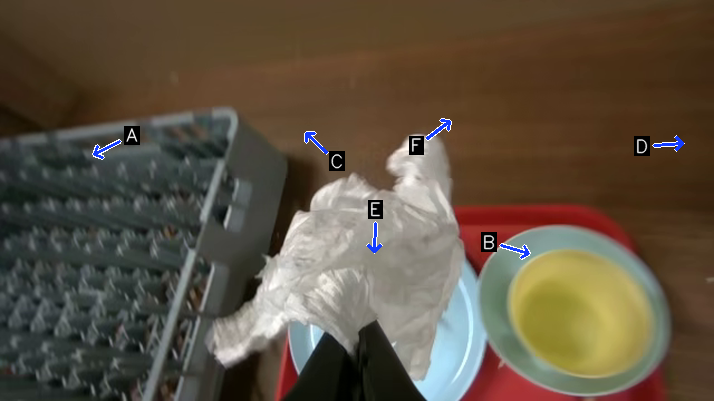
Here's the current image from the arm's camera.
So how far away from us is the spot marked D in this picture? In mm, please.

325

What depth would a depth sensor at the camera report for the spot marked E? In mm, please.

117

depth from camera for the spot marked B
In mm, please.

288

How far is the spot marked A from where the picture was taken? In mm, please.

496

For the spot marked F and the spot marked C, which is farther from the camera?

spot marked C

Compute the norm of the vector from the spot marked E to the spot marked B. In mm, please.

219

